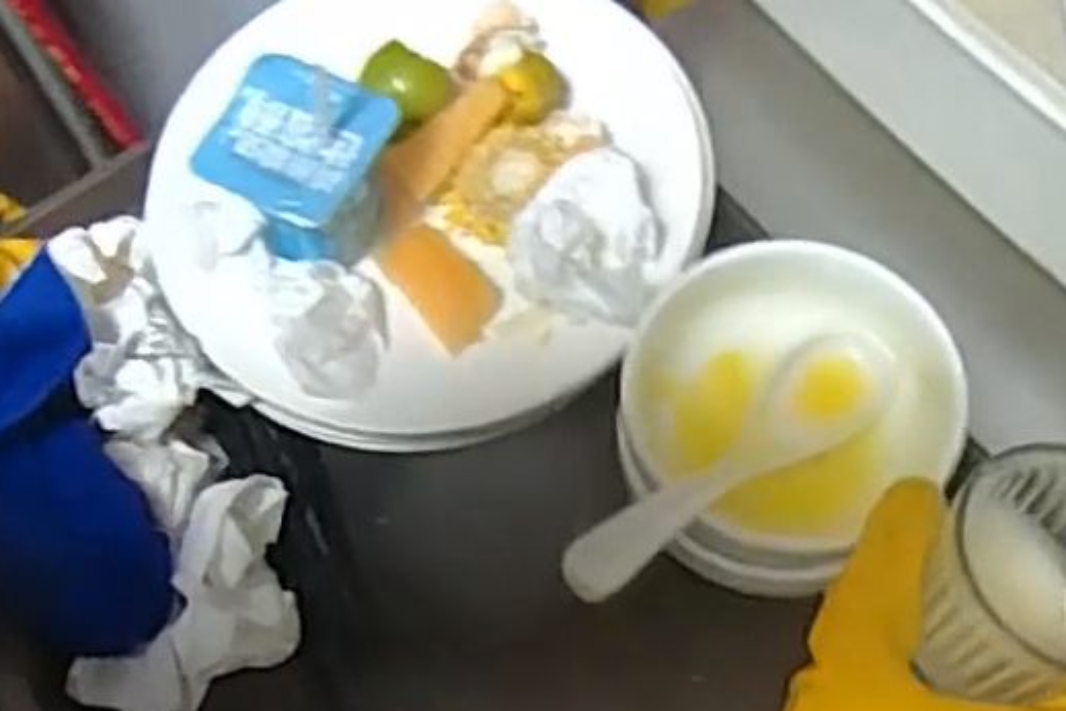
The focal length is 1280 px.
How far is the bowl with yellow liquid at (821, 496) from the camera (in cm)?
46.2
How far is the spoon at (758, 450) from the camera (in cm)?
43.5
